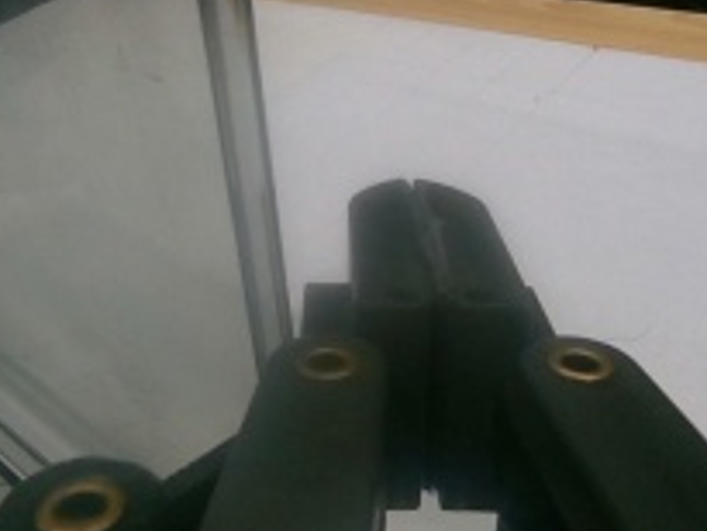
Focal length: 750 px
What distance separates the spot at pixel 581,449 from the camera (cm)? 6.0cm
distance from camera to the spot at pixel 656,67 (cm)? 33.0cm
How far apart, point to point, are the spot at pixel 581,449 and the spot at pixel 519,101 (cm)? 28.4cm
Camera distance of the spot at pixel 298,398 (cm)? 6.7cm
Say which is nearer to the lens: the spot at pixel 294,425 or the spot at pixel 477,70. the spot at pixel 294,425
